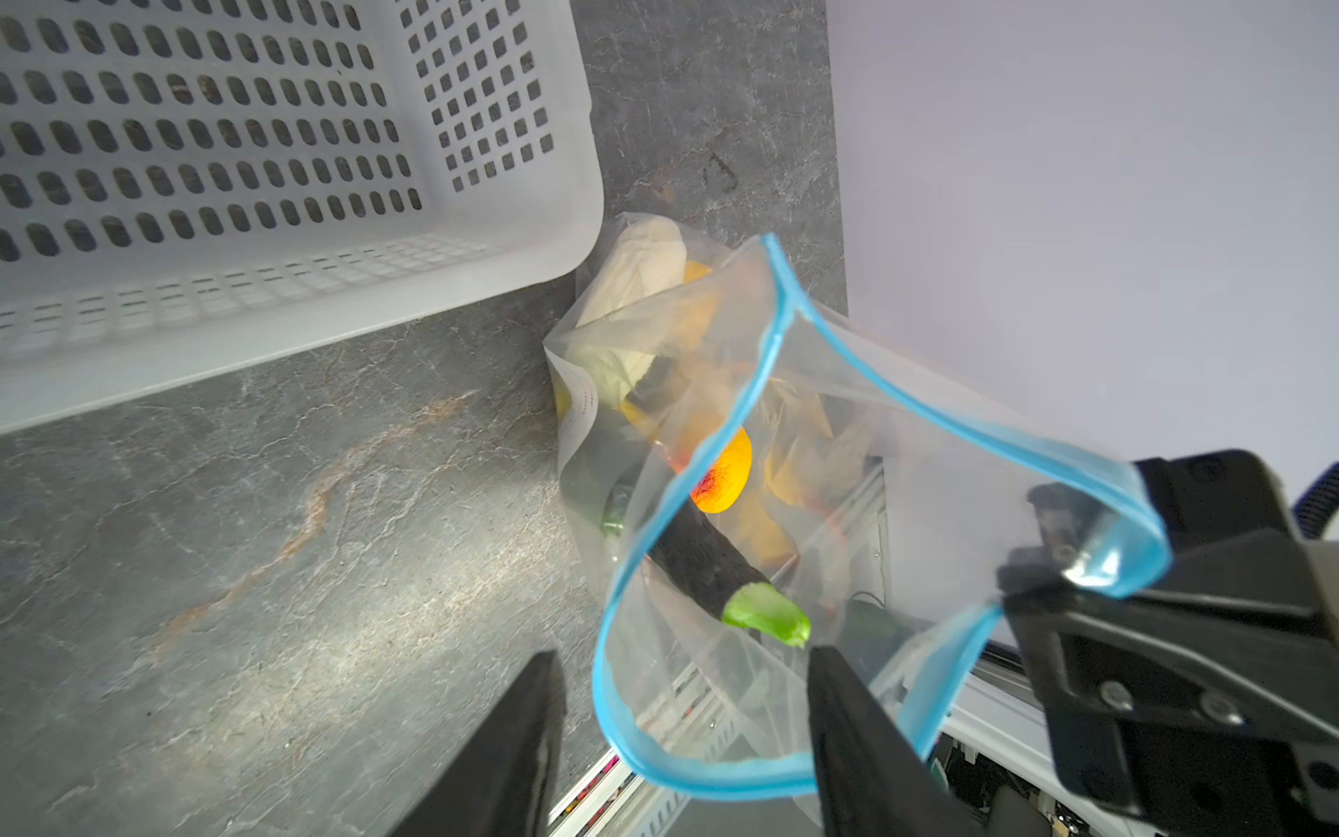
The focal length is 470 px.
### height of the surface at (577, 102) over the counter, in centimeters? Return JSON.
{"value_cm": 10.5}

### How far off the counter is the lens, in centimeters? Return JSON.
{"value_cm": 29.6}

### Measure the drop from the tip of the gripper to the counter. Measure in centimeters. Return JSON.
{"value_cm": 23.3}

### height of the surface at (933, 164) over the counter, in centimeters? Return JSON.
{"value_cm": 9.2}

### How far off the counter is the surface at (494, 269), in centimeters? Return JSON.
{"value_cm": 10.4}

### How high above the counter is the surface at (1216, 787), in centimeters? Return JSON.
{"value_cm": 31.7}

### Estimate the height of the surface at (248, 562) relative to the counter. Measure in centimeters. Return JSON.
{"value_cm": 0.0}

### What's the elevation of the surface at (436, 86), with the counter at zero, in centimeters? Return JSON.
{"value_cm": 2.9}

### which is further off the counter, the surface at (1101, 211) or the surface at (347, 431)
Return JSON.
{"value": "surface at (1101, 211)"}

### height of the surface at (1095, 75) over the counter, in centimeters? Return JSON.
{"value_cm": 23.1}

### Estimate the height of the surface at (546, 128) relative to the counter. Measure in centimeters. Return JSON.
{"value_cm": 9.2}

